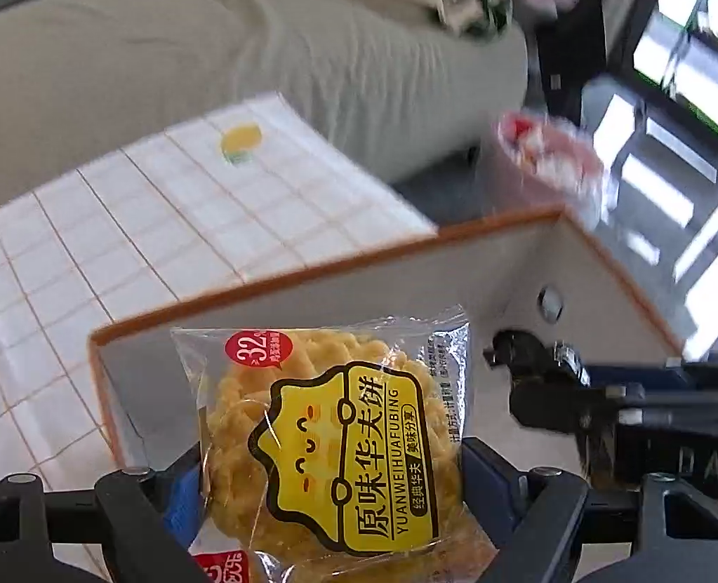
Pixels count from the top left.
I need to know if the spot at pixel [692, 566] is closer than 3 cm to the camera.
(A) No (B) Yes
A

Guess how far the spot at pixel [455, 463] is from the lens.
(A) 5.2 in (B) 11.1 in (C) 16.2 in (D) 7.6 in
A

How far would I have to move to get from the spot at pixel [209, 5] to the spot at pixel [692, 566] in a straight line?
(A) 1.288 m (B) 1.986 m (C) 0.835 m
C

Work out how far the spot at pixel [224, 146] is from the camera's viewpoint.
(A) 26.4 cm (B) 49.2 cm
B

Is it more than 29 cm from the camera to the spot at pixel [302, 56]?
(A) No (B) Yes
B

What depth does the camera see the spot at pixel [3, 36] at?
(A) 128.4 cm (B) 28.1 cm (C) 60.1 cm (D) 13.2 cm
C

